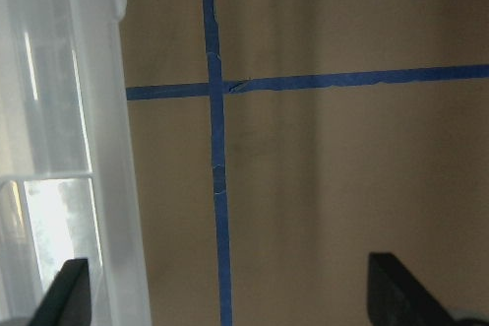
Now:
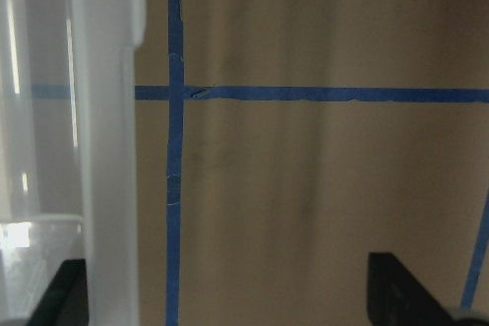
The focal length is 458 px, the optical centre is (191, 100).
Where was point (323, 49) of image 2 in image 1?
[347, 37]
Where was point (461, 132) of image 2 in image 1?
[487, 105]
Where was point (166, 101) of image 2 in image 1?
[207, 97]
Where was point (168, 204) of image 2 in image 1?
[215, 193]
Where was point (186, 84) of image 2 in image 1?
[224, 79]
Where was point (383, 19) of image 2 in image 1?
[401, 5]
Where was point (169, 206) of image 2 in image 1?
[216, 195]
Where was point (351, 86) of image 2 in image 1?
[377, 69]
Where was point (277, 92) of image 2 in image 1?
[309, 80]
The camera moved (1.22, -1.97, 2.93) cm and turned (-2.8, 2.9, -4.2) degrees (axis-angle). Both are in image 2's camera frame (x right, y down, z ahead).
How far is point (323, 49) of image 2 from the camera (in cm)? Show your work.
Same point in image 1: (347, 37)
Lens distortion: small
With the camera's turn undone = (347, 37) rotated by (2.8, -2.9, 4.2) degrees = (328, 26)
Parallax in y = 26 - 49 = -23 px
Pixels from centre = 26 - 100 = -74 px
Depth = (focal length * move down - pixels from centre * move ahead) / parallax = (458 * (-1.97) - (-74) * 2.93) / (-23) = (-902.26 - (-216.82)) / (-23) = -685.44 / (-23) = 29.8 cm
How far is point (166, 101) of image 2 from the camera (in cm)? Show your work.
Same point in image 1: (207, 97)
Lens distortion: small
With the camera's turn undone = (207, 97) rotated by (2.8, -2.9, 4.2) degrees = (185, 75)
Parallax in y = 75 - 101 = -26 px
Pixels from centre = 75 - 100 = -25 px
Depth = (focal length * move down - pixels from centre * move ahead) / parallax = (458 * (-1.97) - (-25) * 2.93) / (-26) = (-902.26 - (-73.25)) / (-26) = -829.01 / (-26) = 31.9 cm
